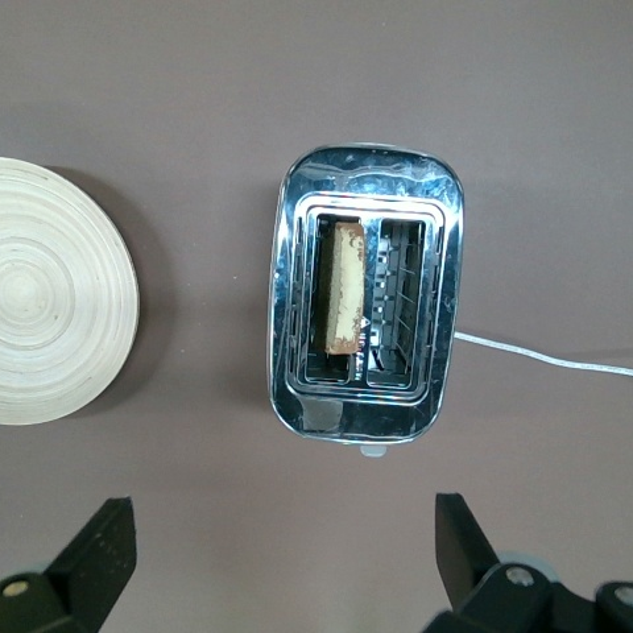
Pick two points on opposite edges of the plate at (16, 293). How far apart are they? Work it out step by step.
Real size ~ 30.1 cm
Edge pixels: (16, 160), (16, 423)
Size in the image = 423 - 160 = 263 px
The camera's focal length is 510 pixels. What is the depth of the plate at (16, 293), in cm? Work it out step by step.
Depth = focal length * real size / size in the image = 510 * 30.1 / 263 = 58.4 cm
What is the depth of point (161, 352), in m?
0.62
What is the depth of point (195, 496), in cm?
64.1
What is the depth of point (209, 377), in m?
0.62
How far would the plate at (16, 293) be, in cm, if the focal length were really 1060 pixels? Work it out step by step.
Depth = focal length * real size / size in the image = 1060 * 30.1 / 263 = 121.3 cm
